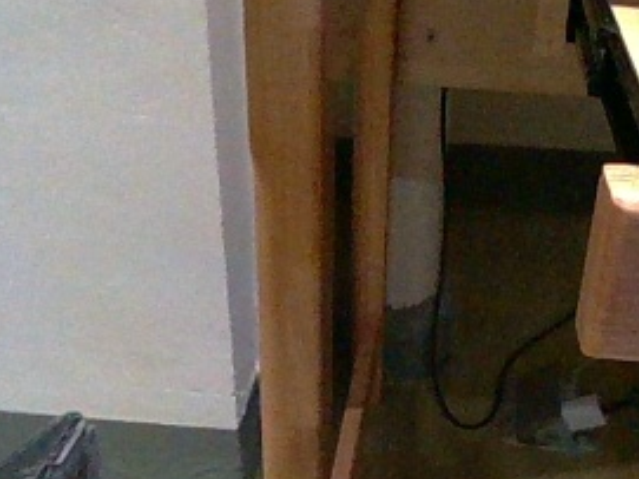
Operator: How far does the camera sit from point 43,404? Reply in plain English.
Robot: The distance from the camera to point 43,404 is 950 millimetres.
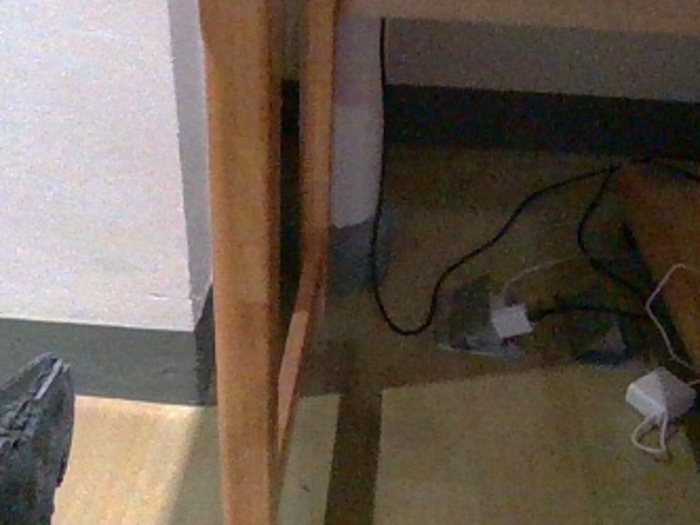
Operator: How far does the camera sit from point 353,511? Reply in plain English.
Robot: The distance from the camera to point 353,511 is 867 millimetres.
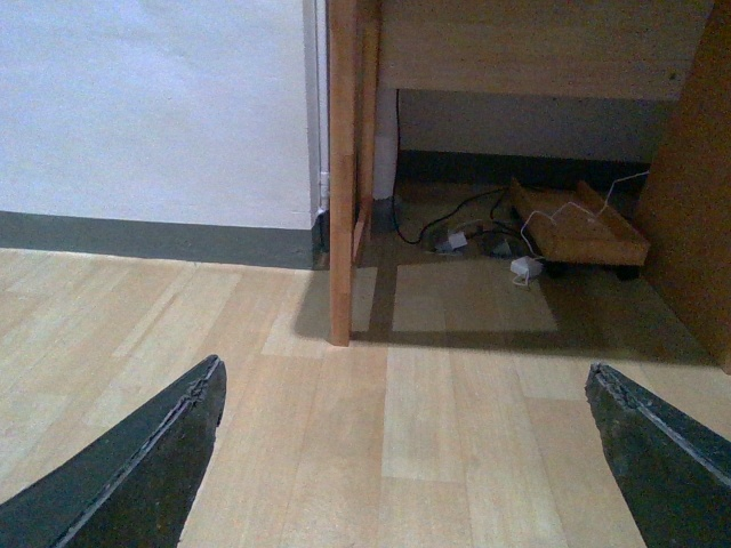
Operator: How far does the camera sit from point 611,220? Reply in plain English.
Robot: The distance from the camera to point 611,220 is 1207 millimetres.
